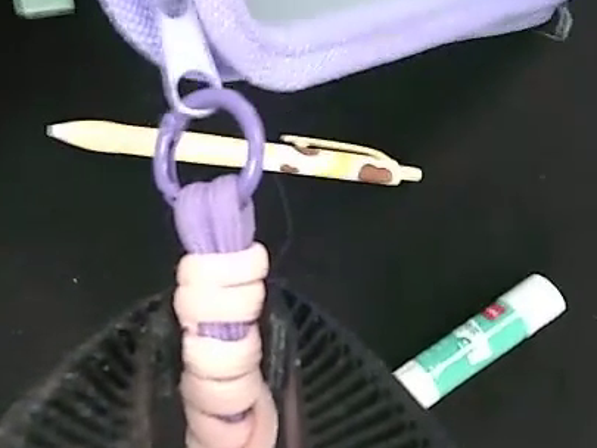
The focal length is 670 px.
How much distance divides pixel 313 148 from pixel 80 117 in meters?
0.092

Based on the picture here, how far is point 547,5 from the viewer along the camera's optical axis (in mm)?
283

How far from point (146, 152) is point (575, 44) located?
19.7cm

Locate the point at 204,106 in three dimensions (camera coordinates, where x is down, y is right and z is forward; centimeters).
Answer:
(-2.4, -1.9, 13.4)

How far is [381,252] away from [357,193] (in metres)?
0.028

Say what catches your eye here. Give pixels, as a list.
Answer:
- cream pen [241, 149]

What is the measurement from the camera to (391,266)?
11.54 inches

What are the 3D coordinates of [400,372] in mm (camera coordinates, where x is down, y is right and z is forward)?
(65, 44, 295)

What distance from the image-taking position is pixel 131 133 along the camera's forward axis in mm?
247

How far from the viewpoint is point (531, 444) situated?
13.06 inches

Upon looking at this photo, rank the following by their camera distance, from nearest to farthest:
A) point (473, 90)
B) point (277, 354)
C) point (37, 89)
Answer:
point (277, 354), point (37, 89), point (473, 90)

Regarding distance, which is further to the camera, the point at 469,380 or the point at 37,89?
the point at 469,380

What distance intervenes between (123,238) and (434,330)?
0.145 m

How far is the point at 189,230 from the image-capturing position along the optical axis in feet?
0.392

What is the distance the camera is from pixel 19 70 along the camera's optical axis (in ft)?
0.765

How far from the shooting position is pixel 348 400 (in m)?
0.103

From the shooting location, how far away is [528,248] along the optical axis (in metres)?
0.315

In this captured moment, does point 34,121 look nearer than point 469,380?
Yes
